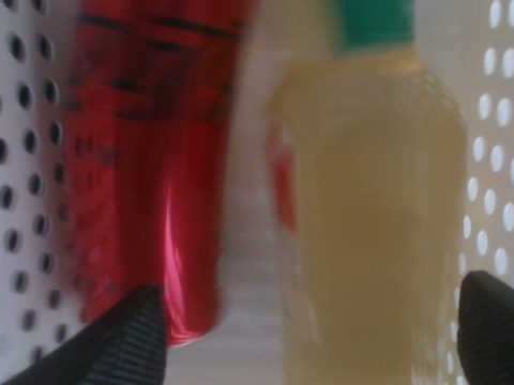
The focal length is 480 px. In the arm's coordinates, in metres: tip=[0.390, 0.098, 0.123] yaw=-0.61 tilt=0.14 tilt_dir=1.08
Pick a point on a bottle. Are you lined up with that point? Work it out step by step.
Bottle: pixel (367, 142)
Going straight down, the gripper lands at: (314, 217)
Offset right in the picture ≈ 0.022 m
Offset up in the picture ≈ 0.033 m
Picture right, in the arm's axes = (cos(yaw), sin(yaw)) = (cos(-0.61), sin(-0.61)) = (0.820, -0.573)
Picture up, in the arm's axes = (-sin(yaw), cos(yaw)) = (0.573, 0.820)
Move = offset right × picture right + offset up × picture up = 0.022 × (0.820, -0.573) + 0.033 × (0.573, 0.820) = (0.037, 0.014) m
Target = tip + move = (0.390, 0.098) + (0.037, 0.014) = (0.427, 0.112) m
Distance to move = √(0.037² + 0.014²) = 0.040 m
Lined up (within 0.02 m)? 0.040 ≥ 0.02, so no
